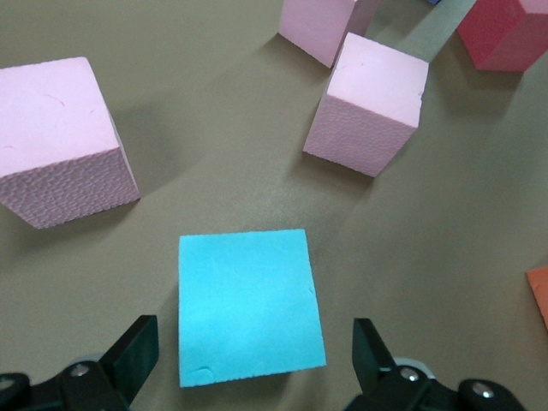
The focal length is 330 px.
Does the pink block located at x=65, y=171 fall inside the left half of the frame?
yes

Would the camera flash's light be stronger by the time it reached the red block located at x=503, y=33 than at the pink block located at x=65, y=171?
no

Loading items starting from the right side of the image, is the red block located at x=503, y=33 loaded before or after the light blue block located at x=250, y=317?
before

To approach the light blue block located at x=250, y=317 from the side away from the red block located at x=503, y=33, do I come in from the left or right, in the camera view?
left

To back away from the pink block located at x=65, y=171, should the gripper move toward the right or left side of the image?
right

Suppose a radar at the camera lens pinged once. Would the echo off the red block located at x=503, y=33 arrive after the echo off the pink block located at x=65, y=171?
yes

